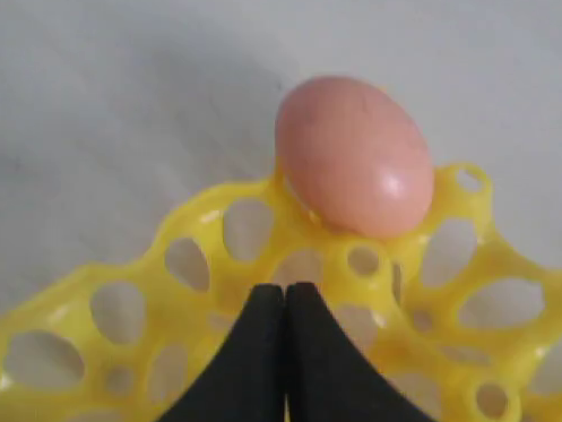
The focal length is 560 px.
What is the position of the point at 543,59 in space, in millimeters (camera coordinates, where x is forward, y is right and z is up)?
(270, 127, 74)

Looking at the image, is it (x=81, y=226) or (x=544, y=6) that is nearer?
(x=81, y=226)

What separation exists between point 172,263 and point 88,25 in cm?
12.3

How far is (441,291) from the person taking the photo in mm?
206

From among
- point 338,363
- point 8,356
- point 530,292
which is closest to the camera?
point 338,363

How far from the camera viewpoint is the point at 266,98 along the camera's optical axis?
242 mm

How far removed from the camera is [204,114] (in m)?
0.236

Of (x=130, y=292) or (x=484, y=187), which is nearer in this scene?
(x=130, y=292)

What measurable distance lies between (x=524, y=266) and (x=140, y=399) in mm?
140

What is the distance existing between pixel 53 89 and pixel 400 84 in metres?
0.153

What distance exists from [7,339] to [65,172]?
0.065 m

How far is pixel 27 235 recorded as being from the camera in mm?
205

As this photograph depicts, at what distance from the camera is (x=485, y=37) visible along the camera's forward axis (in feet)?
0.892

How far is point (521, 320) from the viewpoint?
8.36 inches

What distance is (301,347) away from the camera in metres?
0.091

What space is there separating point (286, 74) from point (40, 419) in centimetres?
16.4

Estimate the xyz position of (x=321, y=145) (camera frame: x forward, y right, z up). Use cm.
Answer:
(15.5, 1.1, 1.8)

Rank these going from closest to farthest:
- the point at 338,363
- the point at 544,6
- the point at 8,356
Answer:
the point at 338,363, the point at 8,356, the point at 544,6

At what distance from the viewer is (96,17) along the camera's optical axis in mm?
252

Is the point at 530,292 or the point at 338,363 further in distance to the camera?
the point at 530,292

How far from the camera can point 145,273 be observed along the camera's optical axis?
193mm

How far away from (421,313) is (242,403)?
14.0 cm

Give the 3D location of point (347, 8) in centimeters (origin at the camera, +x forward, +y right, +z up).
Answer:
(27.1, 3.3, 10.0)
